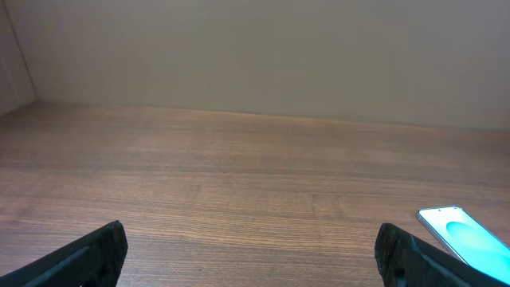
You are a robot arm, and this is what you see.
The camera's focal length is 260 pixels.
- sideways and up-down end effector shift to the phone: 0.257 metres right / 0.169 metres down
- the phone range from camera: 0.311 metres
